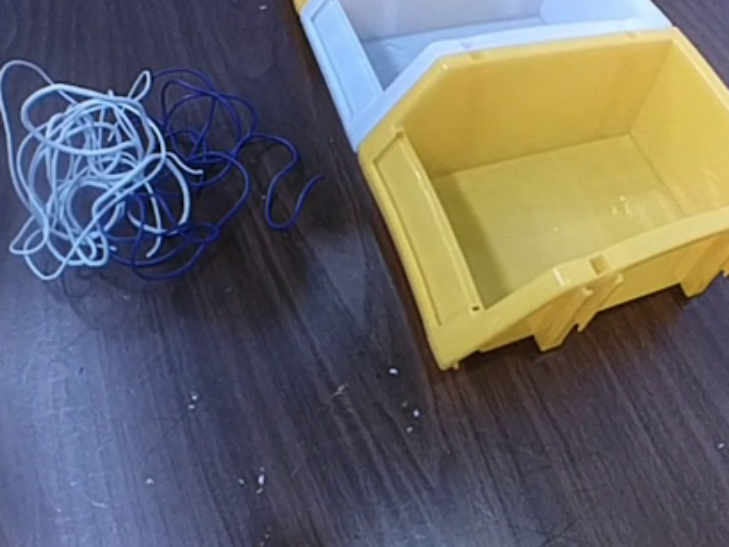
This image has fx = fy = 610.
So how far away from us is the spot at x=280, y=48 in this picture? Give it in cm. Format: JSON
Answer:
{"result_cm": 37.7}
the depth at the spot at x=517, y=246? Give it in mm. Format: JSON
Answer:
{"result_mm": 298}
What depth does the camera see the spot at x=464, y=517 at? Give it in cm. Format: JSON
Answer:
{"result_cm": 23.6}
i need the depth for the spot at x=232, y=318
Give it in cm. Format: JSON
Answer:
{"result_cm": 28.1}
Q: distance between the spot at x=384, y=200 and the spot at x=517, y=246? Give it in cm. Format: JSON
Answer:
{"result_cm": 7.5}
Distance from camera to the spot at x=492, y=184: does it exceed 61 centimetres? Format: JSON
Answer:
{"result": false}
